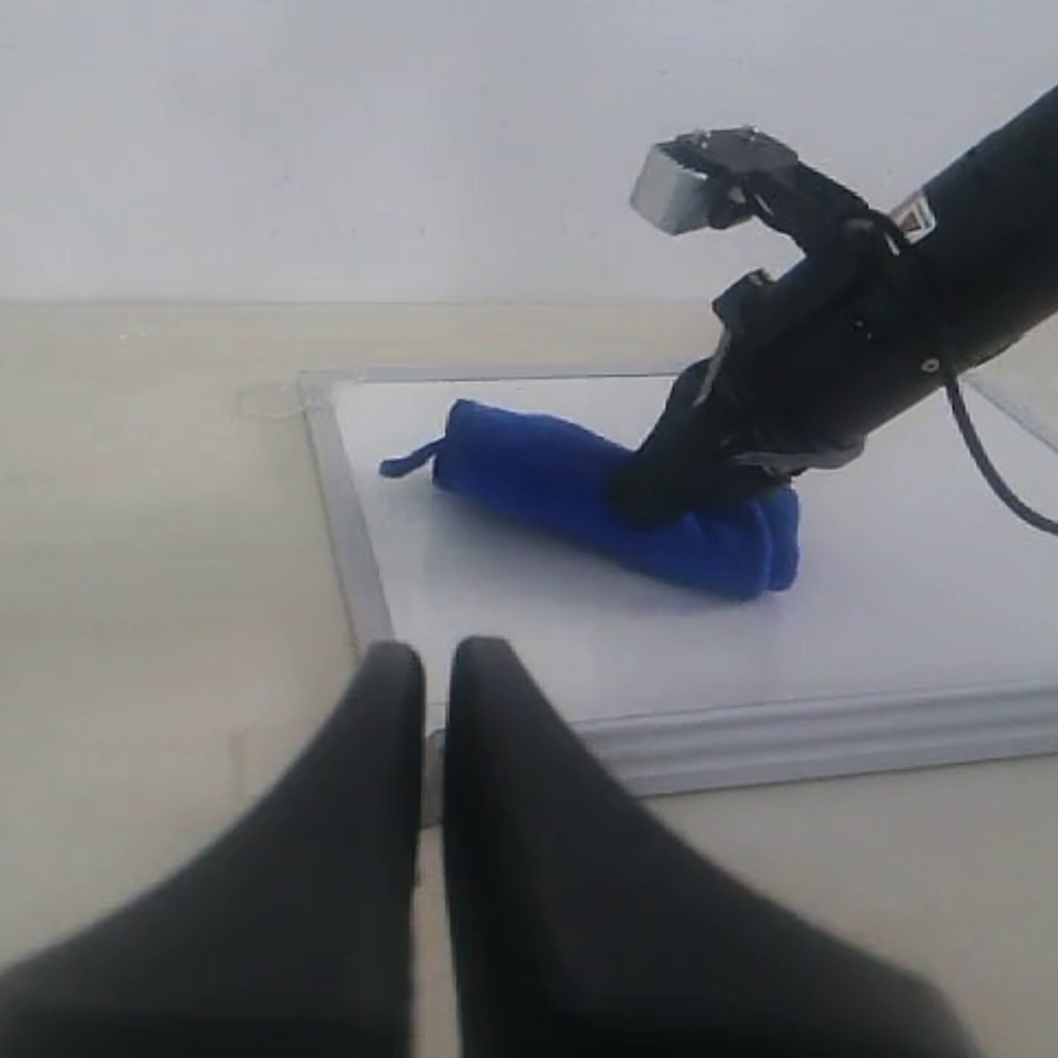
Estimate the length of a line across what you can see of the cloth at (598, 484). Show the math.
Physical size ~ 4.6 cm
Opposite edges: (580, 547), (611, 441)
Size in pixels = sqrt((611 - 580)**2 + (547 - 441)**2) = 110 px
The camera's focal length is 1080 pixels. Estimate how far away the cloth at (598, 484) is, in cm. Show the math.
Depth = focal length * physical size / size in pixels = 1080 * 4.6 / 110 = 45.2 cm
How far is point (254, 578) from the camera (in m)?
0.44
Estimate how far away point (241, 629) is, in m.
0.42
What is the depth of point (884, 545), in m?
0.48
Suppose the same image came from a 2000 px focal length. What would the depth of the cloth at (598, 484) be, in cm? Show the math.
Depth = focal length * physical size / size in pixels = 2000 * 4.6 / 110 = 83.6 cm
